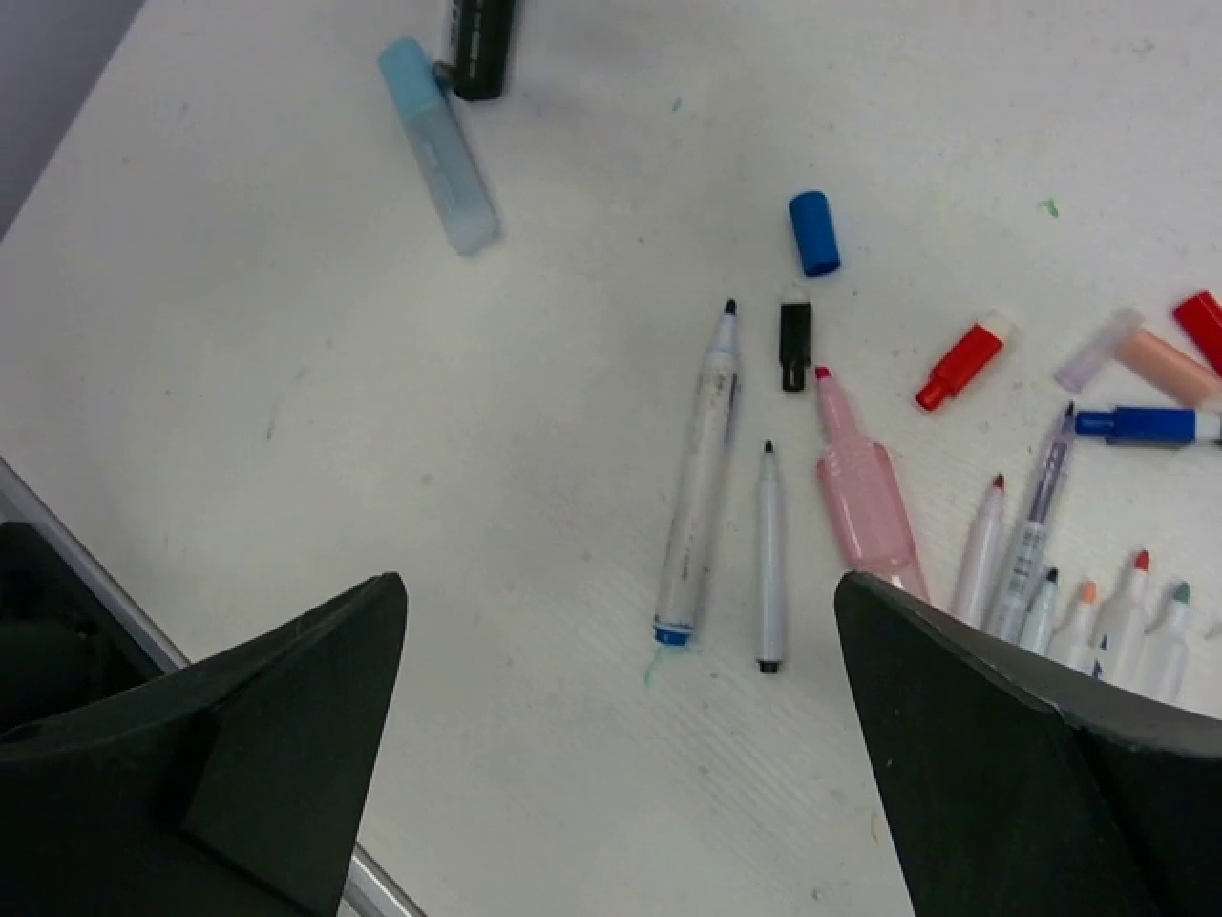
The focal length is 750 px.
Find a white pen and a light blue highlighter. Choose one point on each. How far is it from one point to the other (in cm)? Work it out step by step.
White pen: pixel (697, 501), depth ≈ 29.4 cm
Light blue highlighter: pixel (443, 157), depth ≈ 34.9 cm
Offset in the image plane ≈ 19.5 cm
Depth offset = 34.9 − 29.4 = 5.5 cm
Total distance = √(offset in the image plane² + depth offset²) = √(19.5² + 5.5²) = 20.3 cm
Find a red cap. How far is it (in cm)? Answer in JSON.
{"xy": [1194, 323], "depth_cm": 25.3}
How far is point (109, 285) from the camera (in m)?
0.428
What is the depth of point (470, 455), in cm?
33.7
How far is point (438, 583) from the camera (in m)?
0.333
